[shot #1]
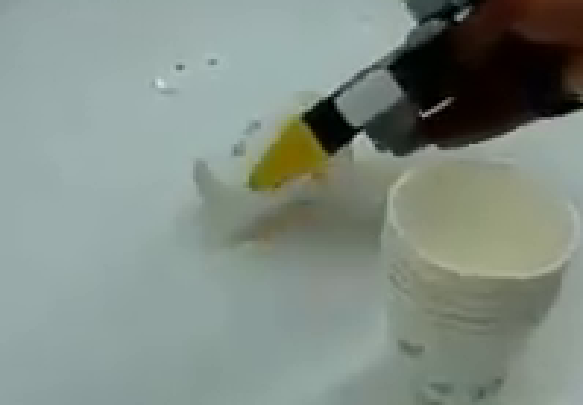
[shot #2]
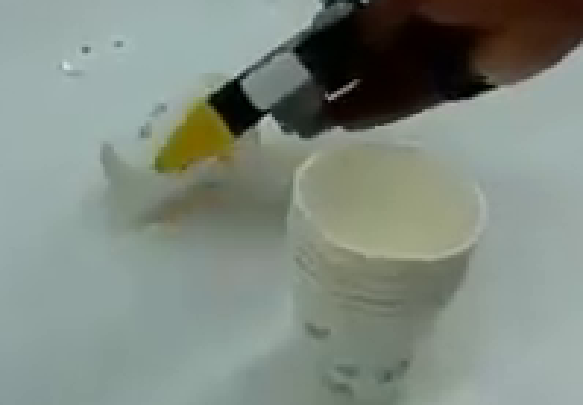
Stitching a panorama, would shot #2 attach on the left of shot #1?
no
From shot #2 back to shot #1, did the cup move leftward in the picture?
no
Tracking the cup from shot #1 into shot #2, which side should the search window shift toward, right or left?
left
